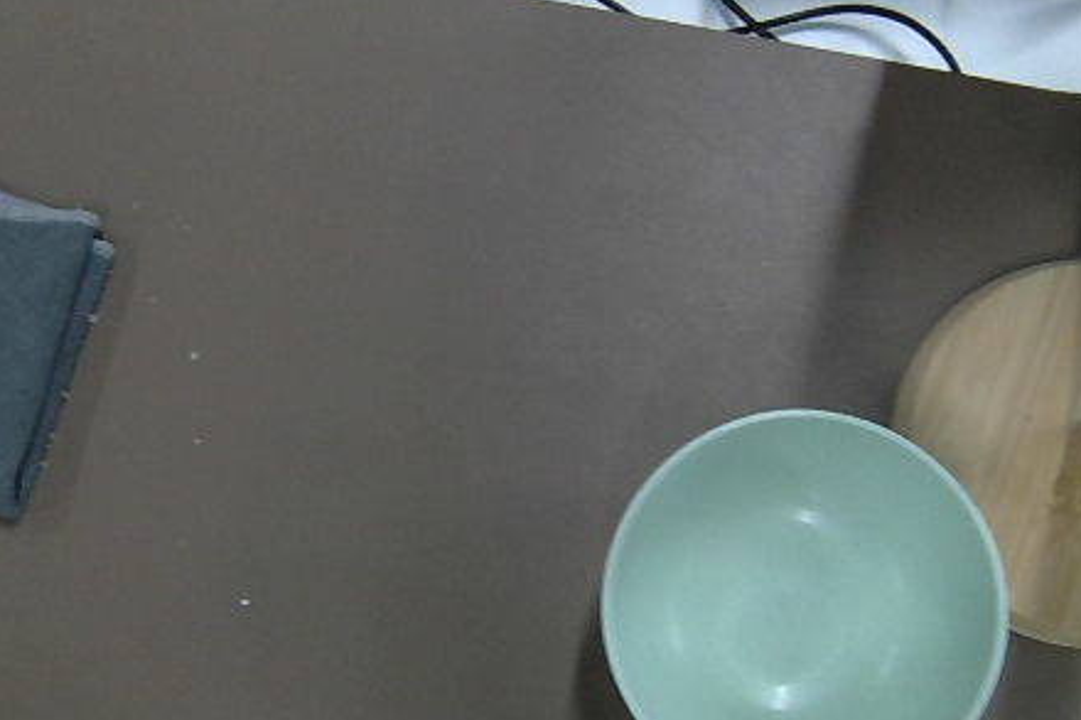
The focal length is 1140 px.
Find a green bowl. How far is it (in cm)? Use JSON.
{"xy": [807, 583], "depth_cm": 42.4}
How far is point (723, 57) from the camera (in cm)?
46.9
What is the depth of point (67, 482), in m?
0.449
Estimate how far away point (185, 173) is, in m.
0.467
